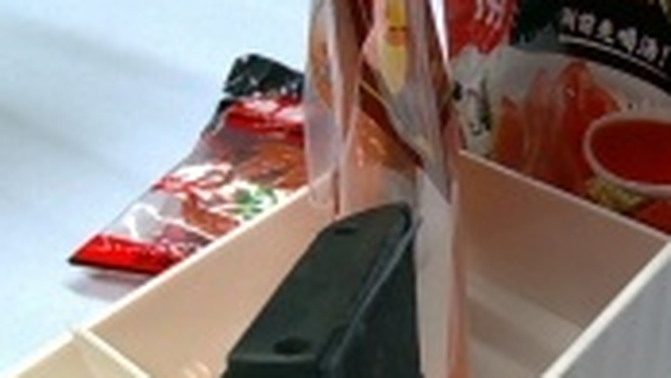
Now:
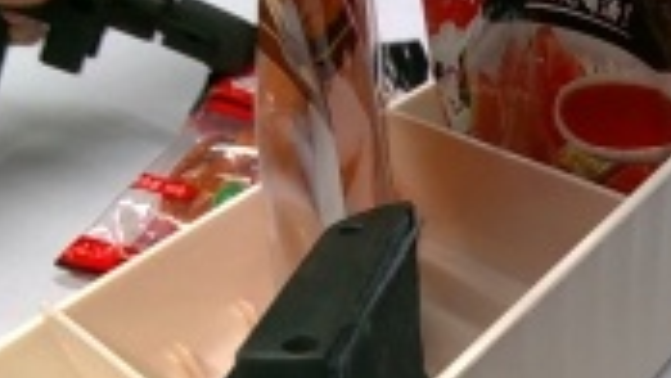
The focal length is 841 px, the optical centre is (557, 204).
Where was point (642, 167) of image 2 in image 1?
out of view
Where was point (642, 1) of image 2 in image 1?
out of view
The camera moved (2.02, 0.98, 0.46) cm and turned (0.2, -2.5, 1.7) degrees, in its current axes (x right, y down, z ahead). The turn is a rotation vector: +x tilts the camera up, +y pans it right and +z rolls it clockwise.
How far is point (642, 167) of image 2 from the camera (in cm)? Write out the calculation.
Match in image 1: out of view, so can't triangulate
Depth by eye ≈ 24.1 cm
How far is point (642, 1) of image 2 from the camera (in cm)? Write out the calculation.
Match in image 1: out of view, so can't triangulate
Depth by eye ≈ 22.1 cm
